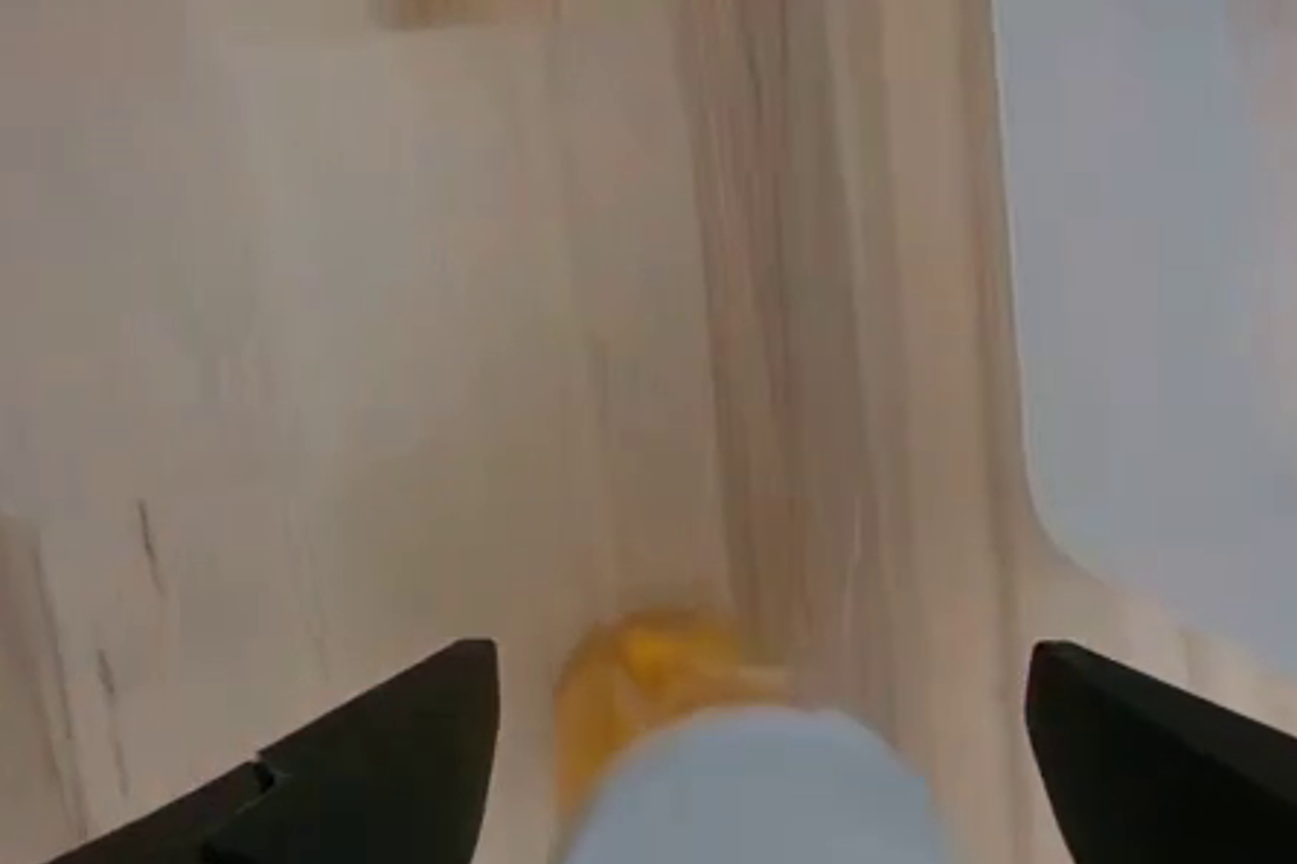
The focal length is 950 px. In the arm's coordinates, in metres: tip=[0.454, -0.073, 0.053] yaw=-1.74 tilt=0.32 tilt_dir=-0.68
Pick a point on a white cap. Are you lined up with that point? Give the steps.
White cap: pixel (751, 856)
Spot straight below the gripper: (776, 675)
Offset right in the picture ≈ -0.010 m
Offset up in the picture ≈ -0.009 m
Picture right, in the arm's axes = (cos(yaw), sin(yaw)) = (cos(-1.74), sin(-1.74)) = (-0.168, -0.986)
Picture up, in the arm's axes = (-sin(yaw), cos(yaw)) = (0.986, -0.168)
Move = offset right × picture right + offset up × picture up = -0.010 × (-0.168, -0.986) + (-0.009) × (0.986, -0.168) = (-0.007, 0.011) m
New position = tip + move = (0.454, -0.073) + (-0.007, 0.011) = (0.447, -0.062) m
Length of the move = √((-0.007)² + 0.011²) = 0.013 m
Lined up (within 0.02 m)? 0.013 < 0.02, so yes
